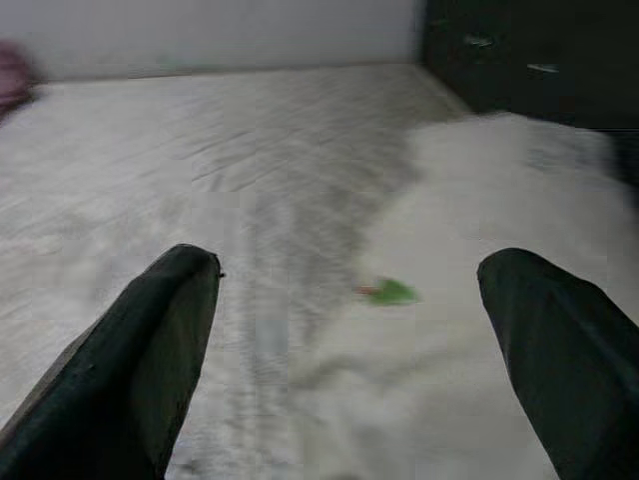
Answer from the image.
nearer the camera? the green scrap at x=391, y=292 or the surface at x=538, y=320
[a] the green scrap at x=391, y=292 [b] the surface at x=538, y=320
[b] the surface at x=538, y=320
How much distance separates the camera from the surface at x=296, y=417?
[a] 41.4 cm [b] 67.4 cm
[a] 41.4 cm
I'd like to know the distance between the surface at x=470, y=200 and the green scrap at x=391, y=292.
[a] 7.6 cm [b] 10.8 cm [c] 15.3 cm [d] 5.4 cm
[c] 15.3 cm
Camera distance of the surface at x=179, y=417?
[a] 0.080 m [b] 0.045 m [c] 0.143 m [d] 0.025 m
[a] 0.080 m
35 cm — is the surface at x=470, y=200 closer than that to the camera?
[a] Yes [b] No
[b] No
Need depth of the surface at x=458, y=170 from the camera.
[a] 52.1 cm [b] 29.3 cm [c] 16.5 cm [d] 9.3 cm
[a] 52.1 cm
